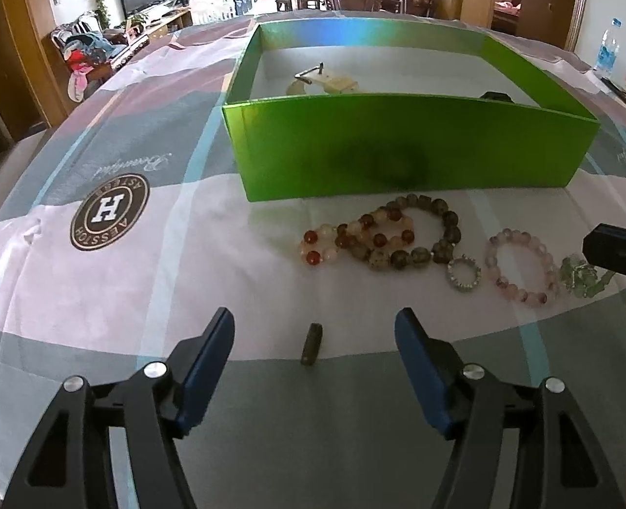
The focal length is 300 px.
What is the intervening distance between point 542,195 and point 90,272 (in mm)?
351

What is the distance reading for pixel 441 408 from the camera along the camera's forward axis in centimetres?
6.6

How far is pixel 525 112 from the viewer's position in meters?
0.136

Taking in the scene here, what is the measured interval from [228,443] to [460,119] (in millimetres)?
206

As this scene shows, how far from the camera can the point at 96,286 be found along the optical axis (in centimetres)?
16.1

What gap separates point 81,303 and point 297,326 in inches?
5.73

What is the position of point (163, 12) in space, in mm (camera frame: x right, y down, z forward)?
(-2191, -3441, 2868)

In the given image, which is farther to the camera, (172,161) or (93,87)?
(93,87)

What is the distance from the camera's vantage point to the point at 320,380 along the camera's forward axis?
13.1 centimetres

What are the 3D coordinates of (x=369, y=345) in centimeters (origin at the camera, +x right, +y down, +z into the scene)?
(2.7, 4.4, 13.9)

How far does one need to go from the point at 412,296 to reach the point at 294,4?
1.042m

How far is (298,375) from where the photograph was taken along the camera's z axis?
13.3 centimetres

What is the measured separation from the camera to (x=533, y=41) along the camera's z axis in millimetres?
534

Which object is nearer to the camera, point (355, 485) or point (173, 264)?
point (355, 485)

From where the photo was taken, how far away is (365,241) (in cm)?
16.7

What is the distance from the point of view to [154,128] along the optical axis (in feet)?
0.869
